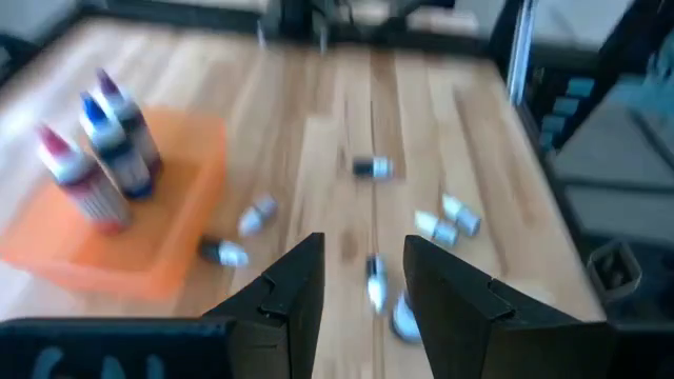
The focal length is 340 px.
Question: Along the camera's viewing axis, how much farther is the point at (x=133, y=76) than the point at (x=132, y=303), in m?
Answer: 0.207 metres

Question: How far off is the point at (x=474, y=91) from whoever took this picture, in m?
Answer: 0.568 metres

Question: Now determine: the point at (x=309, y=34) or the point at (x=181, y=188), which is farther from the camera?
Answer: the point at (x=309, y=34)

